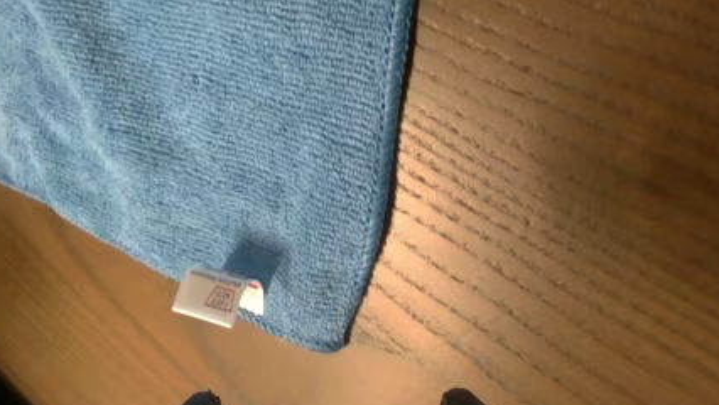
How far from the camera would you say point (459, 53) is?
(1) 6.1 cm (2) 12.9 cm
2
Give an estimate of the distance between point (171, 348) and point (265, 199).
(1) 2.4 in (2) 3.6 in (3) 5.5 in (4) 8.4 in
2
